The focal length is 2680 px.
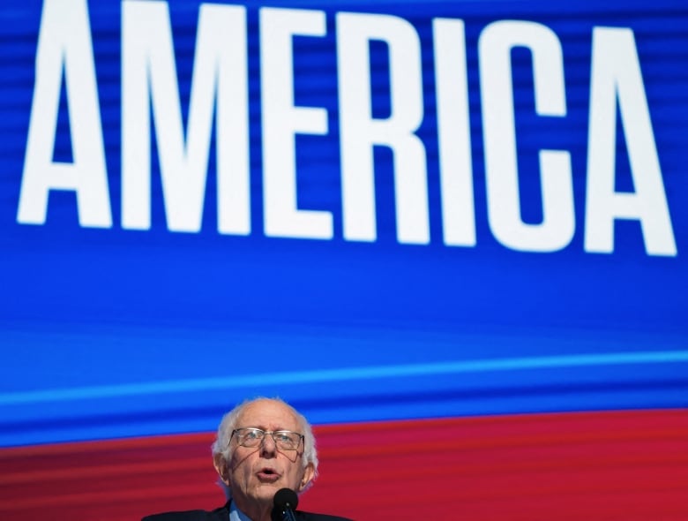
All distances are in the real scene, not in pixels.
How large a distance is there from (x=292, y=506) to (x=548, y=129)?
2254mm

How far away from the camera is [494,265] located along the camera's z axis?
661cm

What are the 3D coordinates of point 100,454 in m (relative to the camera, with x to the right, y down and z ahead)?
(-0.55, 0.44, 6.12)

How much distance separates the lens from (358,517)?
20.4 feet

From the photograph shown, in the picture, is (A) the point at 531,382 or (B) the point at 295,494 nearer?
(B) the point at 295,494

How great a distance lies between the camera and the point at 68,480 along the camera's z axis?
6086 mm

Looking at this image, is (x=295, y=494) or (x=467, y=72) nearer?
(x=295, y=494)

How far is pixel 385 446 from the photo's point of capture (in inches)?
247

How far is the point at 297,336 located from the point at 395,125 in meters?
0.67

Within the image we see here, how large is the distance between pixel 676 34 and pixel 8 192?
6.19 feet

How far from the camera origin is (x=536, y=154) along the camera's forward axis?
6.82 m

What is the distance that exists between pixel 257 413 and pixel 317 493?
0.70 meters

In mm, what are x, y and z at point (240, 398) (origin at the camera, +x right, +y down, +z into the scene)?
(-242, 322, 6262)

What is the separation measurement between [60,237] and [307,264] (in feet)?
1.98

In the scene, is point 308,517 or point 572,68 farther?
point 572,68

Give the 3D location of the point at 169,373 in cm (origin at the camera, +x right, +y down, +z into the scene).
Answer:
(-41, 26, 625)

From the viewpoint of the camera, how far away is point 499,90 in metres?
6.91

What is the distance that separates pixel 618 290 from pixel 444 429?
2.08 feet

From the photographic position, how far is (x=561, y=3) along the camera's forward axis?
7.07 meters

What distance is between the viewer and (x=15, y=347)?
620 centimetres

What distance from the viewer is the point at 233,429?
5.62 m
